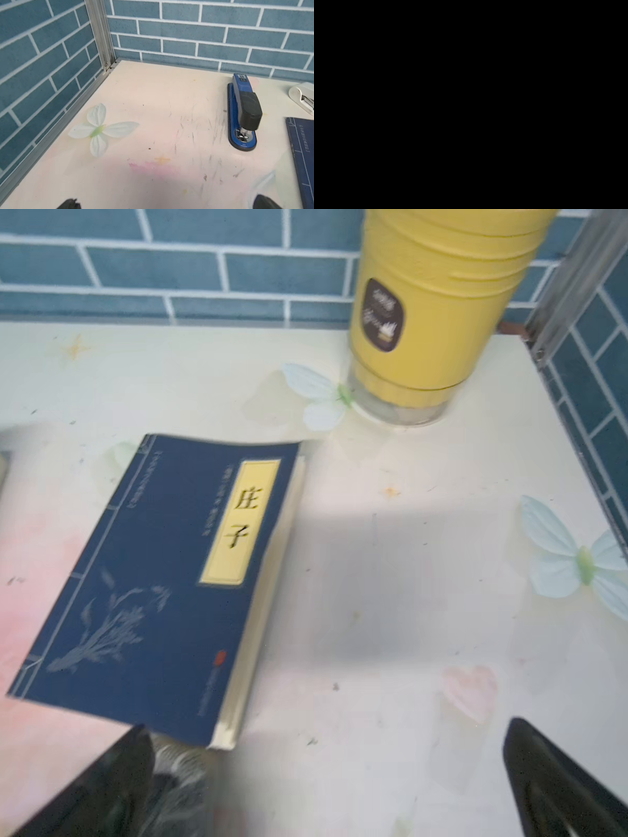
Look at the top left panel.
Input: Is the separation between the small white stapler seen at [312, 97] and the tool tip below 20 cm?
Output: no
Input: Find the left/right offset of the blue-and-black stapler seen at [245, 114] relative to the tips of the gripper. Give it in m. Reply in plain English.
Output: The left-right offset of the blue-and-black stapler seen at [245, 114] with respect to the end effector is 0.110 m to the right.
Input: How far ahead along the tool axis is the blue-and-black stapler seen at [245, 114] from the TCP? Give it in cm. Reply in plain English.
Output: Projected onto the approach axis, the distance from the fingertips to the blue-and-black stapler seen at [245, 114] comes to 15.5 cm.
